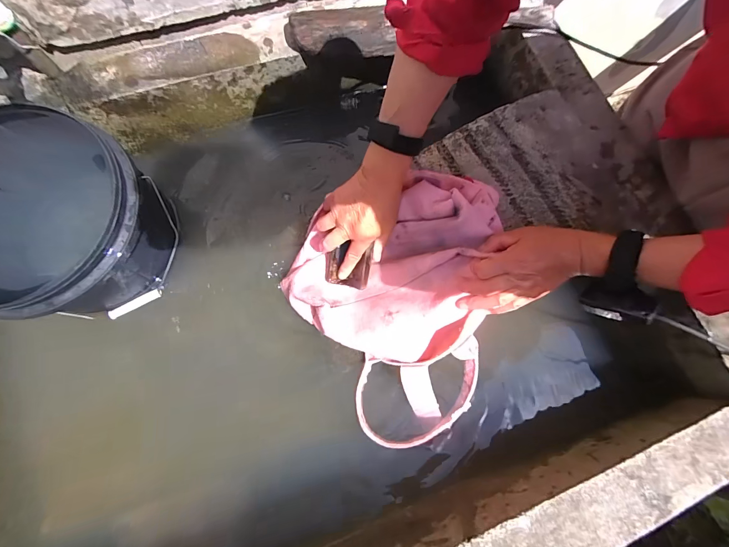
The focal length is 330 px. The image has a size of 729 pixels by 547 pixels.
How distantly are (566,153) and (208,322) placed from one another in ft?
1.876

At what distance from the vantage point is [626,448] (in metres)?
0.381

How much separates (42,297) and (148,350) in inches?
6.05

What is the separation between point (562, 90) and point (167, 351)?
703mm

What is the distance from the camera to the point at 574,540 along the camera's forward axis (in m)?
0.333

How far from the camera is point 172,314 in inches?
19.99

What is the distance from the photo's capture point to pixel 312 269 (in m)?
0.492

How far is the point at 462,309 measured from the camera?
425 mm

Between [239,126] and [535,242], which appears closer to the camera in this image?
[535,242]

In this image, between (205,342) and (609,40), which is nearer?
(205,342)

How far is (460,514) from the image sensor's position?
14.95 inches

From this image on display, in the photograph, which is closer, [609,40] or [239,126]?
[239,126]

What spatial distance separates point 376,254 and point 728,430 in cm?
46.0

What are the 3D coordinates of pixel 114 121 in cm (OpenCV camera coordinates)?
(-38.0, -23.0, 49.6)

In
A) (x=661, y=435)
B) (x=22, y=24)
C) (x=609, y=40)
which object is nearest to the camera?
(x=661, y=435)

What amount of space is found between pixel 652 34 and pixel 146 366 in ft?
4.519

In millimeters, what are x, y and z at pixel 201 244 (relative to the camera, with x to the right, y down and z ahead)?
(-268, -48, 537)

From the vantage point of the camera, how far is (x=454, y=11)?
261mm

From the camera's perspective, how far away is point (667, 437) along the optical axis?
369 mm

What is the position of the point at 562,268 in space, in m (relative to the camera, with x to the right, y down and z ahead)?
(0.234, -0.006, 0.386)

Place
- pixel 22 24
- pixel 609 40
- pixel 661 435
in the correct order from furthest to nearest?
1. pixel 609 40
2. pixel 22 24
3. pixel 661 435

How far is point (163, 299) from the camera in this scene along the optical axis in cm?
51.2

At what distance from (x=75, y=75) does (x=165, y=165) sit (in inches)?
6.18
